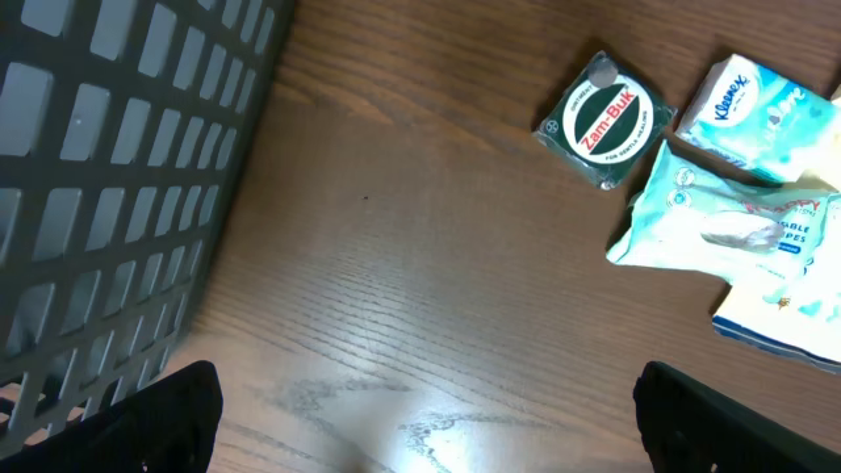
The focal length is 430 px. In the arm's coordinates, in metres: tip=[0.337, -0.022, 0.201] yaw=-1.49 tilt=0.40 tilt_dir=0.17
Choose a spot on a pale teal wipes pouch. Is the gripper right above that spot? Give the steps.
Pale teal wipes pouch: at (719, 227)
Spot straight below the gripper: (432, 266)
Gap right in the image ≈ 0.176 m
Gap up in the image ≈ 0.032 m
Image right, in the arm's axes = (cos(yaw), sin(yaw)) = (cos(-1.49), sin(-1.49)) = (0.081, -0.997)
Image up, in the arm's axes = (-sin(yaw), cos(yaw)) = (0.997, 0.081)
Move = gap right * image right + gap up * image up = 0.176 * (0.081, -0.997) + 0.032 * (0.997, 0.081) = (0.046, -0.173) m
Target = tip + move = (0.337, -0.022) + (0.046, -0.173) = (0.383, -0.195) m
Length of the move = sqrt(0.046^2 + (-0.173)^2) = 0.179 m
Lined up (within 0.02 m)? 0.179 >= 0.02, so no
